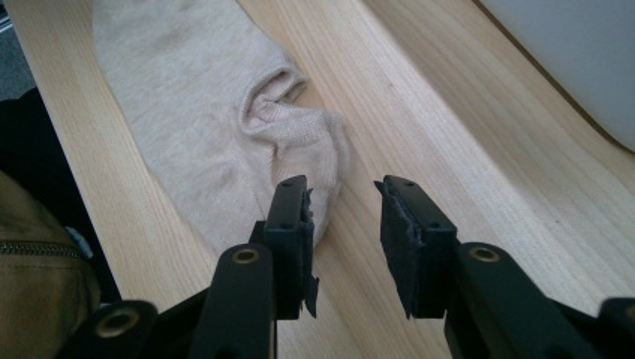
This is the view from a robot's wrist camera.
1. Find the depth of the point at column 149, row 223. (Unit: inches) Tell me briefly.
The depth is 6.1 inches.
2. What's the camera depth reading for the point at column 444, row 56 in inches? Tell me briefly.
The depth is 6.3 inches.
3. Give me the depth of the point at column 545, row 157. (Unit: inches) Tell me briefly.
The depth is 5.6 inches.
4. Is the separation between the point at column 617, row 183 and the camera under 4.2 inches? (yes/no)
No.
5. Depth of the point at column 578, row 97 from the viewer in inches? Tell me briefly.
Looks like 5.5 inches.
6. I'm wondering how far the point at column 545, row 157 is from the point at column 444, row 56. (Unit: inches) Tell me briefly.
Around 2.6 inches, point to point.
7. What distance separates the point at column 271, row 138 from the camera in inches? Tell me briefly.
I'd say 6.2 inches.
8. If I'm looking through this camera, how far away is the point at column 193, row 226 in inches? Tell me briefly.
6.0 inches from the camera.
